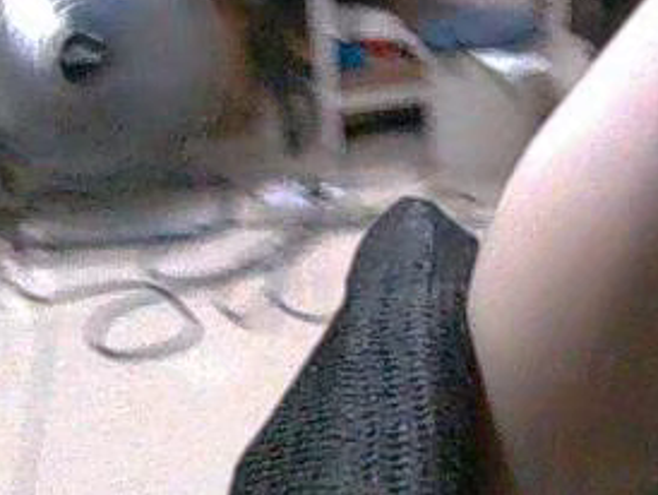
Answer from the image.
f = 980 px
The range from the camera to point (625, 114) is 65 millimeters.
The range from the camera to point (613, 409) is 68 millimeters.
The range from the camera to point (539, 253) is 70 millimeters.
